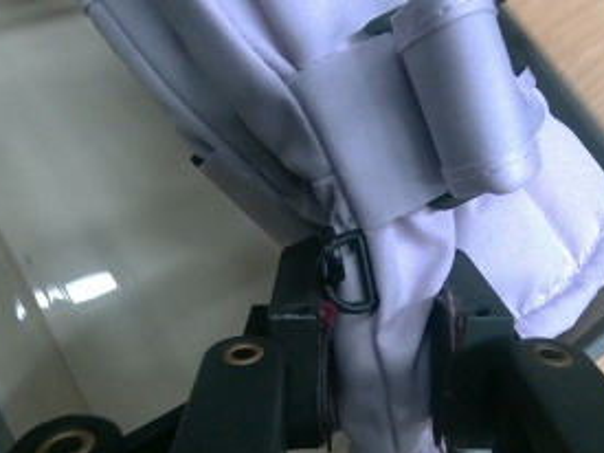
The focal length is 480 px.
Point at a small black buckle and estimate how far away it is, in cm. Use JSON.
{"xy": [352, 240], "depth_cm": 8.5}
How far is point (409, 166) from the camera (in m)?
0.082
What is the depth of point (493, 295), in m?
0.083
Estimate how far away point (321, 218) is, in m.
0.094
